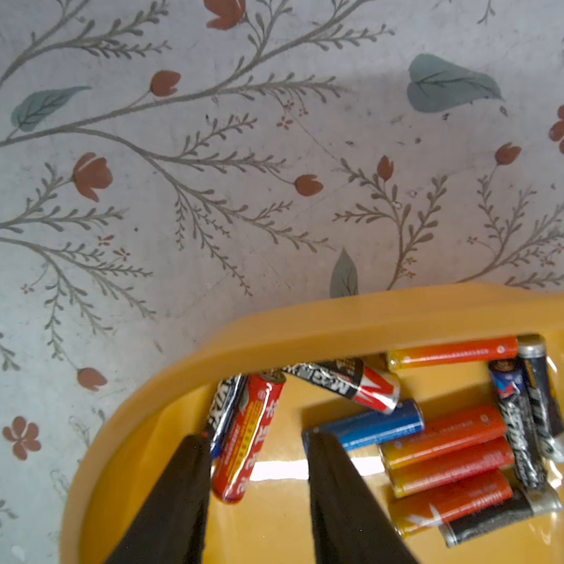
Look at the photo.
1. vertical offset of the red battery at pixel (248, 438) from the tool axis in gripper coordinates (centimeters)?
2.7 down
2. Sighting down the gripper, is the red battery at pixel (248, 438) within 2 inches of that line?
Yep
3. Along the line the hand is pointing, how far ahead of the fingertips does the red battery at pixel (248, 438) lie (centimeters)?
2.4
